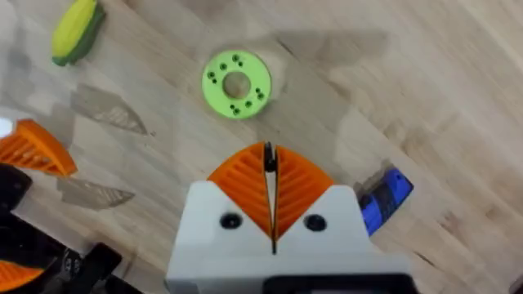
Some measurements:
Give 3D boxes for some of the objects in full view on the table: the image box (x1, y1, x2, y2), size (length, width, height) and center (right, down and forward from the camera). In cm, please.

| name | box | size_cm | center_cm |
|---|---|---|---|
| green ring with holes | [202, 51, 271, 119] | [8.7, 8.3, 1.9] | [-3.2, -8.2, 39.3] |

